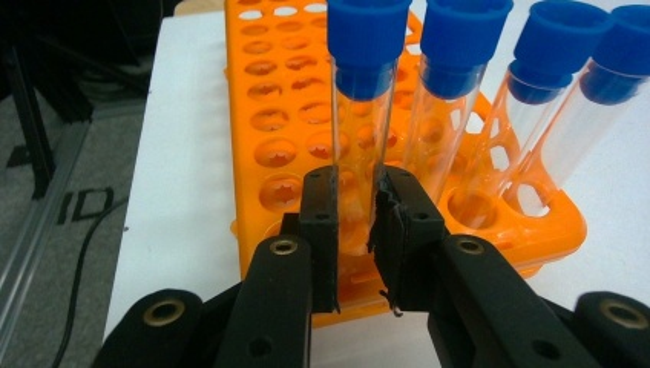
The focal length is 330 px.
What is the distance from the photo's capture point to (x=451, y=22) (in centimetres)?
6.4

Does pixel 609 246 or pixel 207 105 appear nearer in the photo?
pixel 609 246

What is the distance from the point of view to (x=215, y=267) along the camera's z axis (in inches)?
6.48

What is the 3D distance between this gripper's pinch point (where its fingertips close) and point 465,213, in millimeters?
43

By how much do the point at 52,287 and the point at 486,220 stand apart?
1.033m

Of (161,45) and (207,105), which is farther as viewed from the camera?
(161,45)

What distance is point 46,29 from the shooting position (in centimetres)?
106.4

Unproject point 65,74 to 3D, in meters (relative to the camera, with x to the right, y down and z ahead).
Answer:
(-0.886, -0.377, 1.125)

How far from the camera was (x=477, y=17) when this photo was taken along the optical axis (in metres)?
0.061

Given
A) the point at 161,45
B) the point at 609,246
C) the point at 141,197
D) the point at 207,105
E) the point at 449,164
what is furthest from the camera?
the point at 161,45

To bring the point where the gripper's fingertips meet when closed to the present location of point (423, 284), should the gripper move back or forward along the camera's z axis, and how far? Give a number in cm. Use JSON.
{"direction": "back", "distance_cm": 3.5}

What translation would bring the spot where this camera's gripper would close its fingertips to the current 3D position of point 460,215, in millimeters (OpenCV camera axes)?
(41, 4, 9)

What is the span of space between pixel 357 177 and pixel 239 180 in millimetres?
69

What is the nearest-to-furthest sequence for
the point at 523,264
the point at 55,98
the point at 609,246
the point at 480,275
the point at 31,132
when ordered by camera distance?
the point at 480,275
the point at 523,264
the point at 609,246
the point at 31,132
the point at 55,98

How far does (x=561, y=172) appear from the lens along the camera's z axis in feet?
0.370

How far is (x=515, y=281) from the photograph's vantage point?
61 millimetres

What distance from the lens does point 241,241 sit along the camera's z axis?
0.111 m

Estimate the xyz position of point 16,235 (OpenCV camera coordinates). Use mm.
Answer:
(-846, 138, 905)

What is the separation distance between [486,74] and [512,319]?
252 millimetres

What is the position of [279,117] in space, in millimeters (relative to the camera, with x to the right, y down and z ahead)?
(-22, -33, 160)

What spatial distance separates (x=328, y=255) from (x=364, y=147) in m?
0.027

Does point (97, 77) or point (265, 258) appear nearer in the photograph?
point (265, 258)

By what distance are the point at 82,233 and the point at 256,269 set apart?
3.518 feet

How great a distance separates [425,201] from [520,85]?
0.039 m

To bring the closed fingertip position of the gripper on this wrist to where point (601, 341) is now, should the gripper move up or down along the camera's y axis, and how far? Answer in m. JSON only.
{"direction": "down", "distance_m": 0.018}

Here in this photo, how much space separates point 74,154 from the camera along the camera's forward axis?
1.096 m

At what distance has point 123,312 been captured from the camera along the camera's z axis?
15.2cm
